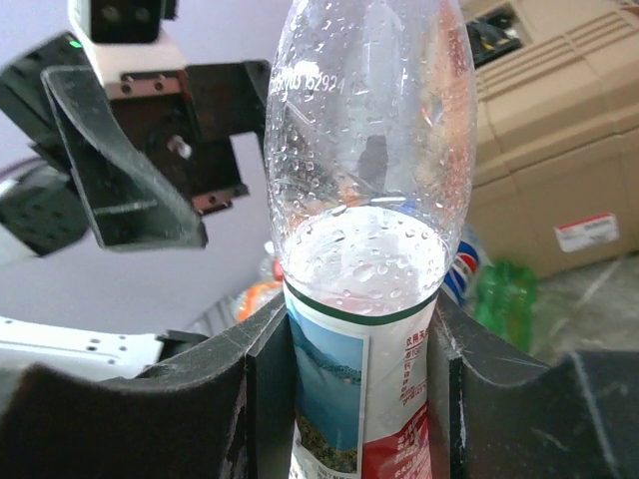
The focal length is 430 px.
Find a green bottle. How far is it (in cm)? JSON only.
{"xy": [506, 289], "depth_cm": 43.8}
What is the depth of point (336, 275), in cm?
9.6
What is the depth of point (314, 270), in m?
0.098
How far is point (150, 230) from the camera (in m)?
0.235
